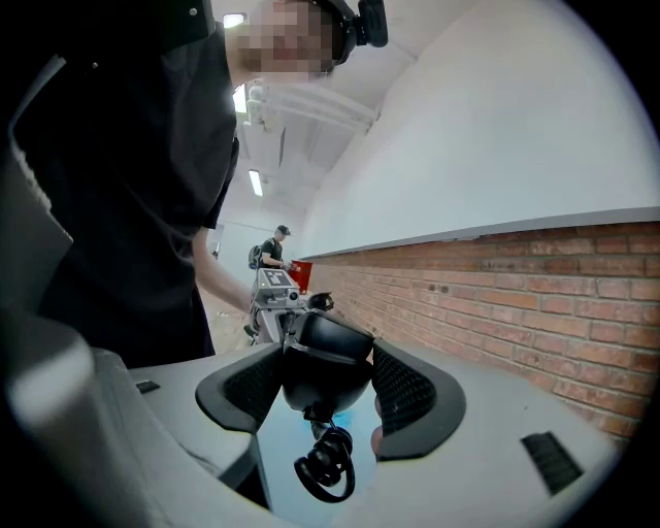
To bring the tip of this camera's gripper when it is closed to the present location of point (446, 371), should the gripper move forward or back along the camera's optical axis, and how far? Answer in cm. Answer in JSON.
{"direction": "back", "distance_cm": 5.2}

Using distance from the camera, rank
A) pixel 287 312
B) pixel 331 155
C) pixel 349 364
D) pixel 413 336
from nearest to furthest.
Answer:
1. pixel 349 364
2. pixel 287 312
3. pixel 413 336
4. pixel 331 155

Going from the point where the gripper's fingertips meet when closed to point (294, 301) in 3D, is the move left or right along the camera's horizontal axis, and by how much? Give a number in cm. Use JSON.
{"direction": "left", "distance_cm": 6.6}

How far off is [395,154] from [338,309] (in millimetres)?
1457

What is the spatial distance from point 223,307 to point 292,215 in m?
2.94

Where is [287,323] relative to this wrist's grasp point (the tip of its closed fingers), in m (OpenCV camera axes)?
(-0.077, 0.056, 0.174)

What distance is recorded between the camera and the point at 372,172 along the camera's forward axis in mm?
1136

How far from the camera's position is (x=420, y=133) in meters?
0.66

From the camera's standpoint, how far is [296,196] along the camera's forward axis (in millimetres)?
3885

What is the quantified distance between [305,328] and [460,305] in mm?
693

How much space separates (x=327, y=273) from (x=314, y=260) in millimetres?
959

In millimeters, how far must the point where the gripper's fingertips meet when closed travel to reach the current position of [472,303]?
667

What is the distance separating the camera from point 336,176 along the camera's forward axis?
7.125ft

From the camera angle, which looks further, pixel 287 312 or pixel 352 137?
pixel 352 137

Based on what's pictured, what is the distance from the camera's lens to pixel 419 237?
665mm

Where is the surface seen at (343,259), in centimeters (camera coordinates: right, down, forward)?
(13.6, -6.8, 171.3)

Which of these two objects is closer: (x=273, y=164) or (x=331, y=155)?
(x=331, y=155)

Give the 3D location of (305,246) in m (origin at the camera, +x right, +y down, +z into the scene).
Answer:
(-0.566, -0.407, 3.379)

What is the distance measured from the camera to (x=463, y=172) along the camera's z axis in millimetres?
438

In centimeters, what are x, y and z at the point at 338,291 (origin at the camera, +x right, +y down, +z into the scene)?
(7.9, 28.5, 170.2)

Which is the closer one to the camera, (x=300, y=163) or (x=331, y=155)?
(x=331, y=155)

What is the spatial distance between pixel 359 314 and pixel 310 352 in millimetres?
1202

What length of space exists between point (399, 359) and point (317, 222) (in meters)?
2.88

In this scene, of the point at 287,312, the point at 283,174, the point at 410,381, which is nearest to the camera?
the point at 410,381

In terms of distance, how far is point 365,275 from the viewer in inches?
49.37

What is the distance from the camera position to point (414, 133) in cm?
70.4

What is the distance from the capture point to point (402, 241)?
0.79 m
